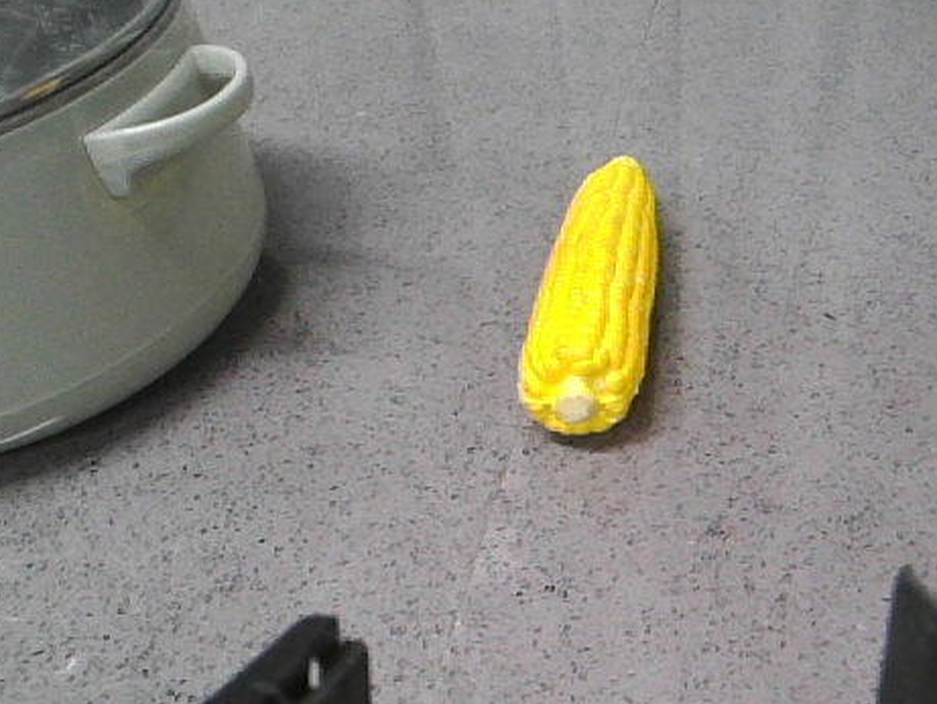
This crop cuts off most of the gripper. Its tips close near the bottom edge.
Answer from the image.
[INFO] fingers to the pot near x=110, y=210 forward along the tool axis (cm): 26
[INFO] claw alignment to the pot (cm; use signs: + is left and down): 18, -1
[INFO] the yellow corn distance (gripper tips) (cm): 27
